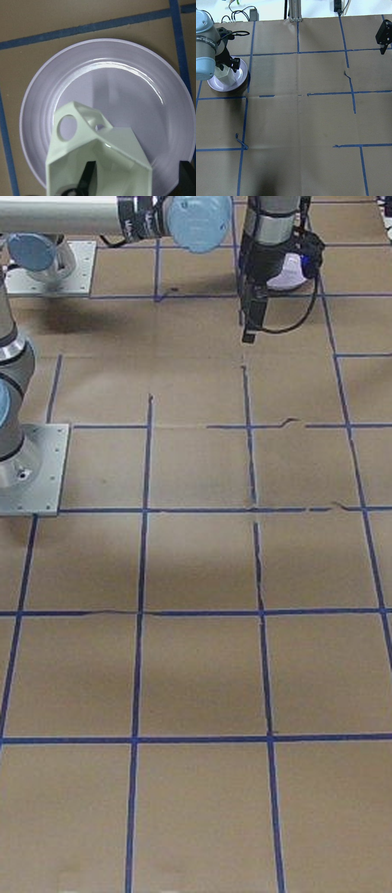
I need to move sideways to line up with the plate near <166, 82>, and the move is 34 mm to the right.
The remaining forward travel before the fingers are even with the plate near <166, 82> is 67 mm.
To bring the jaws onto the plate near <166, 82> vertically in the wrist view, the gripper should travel 66 mm up.
